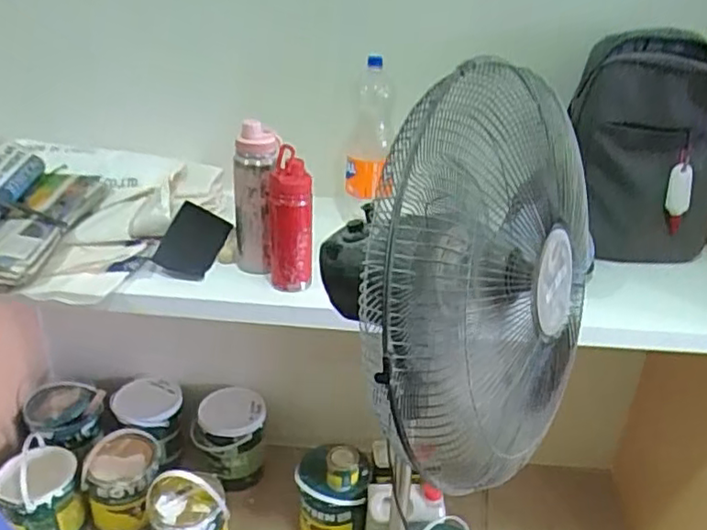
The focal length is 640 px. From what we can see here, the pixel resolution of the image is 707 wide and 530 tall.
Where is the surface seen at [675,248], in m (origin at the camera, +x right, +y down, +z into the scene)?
(0.700, -0.035, 1.353)

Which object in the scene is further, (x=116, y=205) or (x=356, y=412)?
(x=356, y=412)

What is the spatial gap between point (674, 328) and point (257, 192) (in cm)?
75.6

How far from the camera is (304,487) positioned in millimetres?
1425

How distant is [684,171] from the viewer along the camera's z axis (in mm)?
1273

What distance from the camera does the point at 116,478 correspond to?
57.09 inches

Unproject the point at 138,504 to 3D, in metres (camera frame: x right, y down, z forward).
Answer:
(-0.487, 0.545, 1.470)

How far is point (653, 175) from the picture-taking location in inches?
51.19

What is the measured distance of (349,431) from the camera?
1.802 m

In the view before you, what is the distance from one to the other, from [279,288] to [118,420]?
721mm

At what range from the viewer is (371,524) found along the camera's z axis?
56.69 inches

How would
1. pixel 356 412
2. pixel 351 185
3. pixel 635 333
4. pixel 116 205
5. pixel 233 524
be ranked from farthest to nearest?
pixel 356 412
pixel 233 524
pixel 351 185
pixel 116 205
pixel 635 333

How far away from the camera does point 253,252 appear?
1.130 meters

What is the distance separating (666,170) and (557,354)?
2.689ft

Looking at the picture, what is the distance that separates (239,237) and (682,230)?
3.043 feet

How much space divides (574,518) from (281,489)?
83.6 cm

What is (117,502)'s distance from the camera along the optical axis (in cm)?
145.8

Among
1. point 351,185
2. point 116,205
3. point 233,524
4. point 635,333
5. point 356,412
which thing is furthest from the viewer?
point 356,412

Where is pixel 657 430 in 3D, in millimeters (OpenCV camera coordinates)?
(841, 458, 1727)

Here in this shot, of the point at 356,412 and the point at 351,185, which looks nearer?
the point at 351,185

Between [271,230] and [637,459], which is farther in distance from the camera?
[637,459]

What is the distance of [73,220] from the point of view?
116.9 centimetres

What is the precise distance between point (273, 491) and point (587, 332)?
42.90 inches
